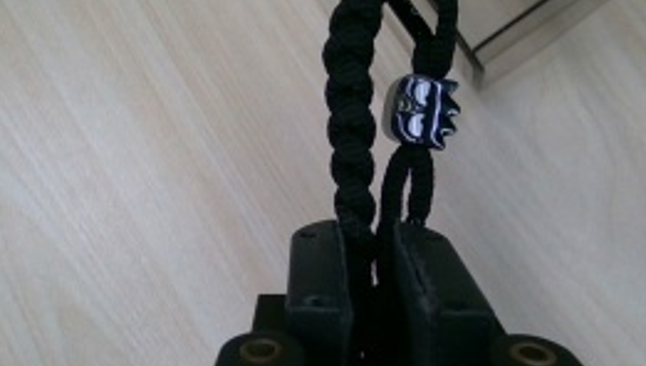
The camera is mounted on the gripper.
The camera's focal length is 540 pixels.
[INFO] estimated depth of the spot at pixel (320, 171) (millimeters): 188
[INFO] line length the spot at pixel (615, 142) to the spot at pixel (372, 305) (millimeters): 137
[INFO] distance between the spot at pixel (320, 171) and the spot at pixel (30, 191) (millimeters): 103
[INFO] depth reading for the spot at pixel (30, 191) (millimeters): 189
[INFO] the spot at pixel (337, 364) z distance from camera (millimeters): 72
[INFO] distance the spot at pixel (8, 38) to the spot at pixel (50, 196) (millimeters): 61
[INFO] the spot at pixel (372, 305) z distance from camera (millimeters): 90
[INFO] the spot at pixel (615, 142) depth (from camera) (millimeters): 186
